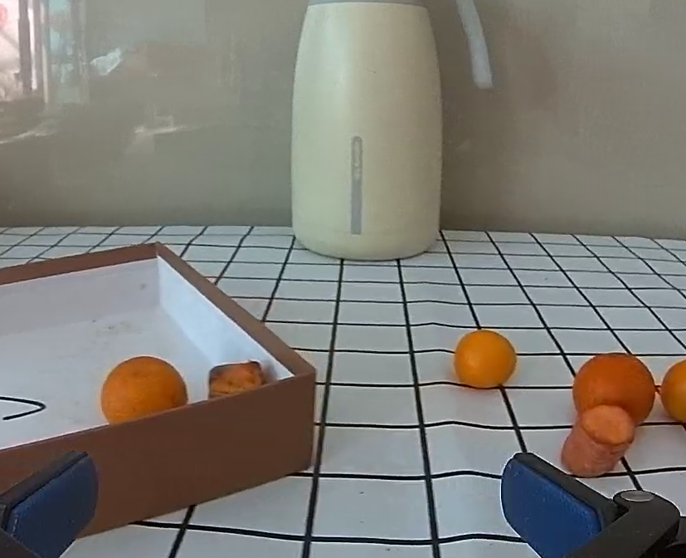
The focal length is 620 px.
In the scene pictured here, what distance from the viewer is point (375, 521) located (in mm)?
225

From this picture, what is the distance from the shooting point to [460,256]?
0.54 m

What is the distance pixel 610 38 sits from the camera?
22.78 inches

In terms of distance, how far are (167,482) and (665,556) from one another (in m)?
0.18

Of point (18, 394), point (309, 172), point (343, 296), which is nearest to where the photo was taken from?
point (18, 394)

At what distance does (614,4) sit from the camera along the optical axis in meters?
0.57

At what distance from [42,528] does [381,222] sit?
1.407ft

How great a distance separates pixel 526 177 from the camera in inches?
24.78

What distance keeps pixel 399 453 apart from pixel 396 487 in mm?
25

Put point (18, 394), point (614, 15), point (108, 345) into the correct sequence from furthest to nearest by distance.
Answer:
point (614, 15) → point (108, 345) → point (18, 394)

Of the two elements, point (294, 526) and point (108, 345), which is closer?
point (294, 526)

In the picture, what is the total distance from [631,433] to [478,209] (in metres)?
0.42

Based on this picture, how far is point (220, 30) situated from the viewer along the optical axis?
0.60 meters

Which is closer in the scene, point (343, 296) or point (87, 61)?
point (343, 296)

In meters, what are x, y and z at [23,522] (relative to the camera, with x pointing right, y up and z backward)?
(-0.055, -0.042, -0.091)

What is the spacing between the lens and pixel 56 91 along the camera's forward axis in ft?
2.05

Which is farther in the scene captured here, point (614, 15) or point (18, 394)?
point (614, 15)

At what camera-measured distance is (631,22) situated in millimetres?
572

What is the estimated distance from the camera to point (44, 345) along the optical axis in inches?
13.79

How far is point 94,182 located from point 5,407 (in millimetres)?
424

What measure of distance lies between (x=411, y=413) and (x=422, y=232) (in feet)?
0.85

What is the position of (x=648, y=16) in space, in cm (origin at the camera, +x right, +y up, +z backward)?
(33.1, 28.3, -56.7)

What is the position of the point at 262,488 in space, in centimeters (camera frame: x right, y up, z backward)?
(-3.2, -8.6, -24.2)
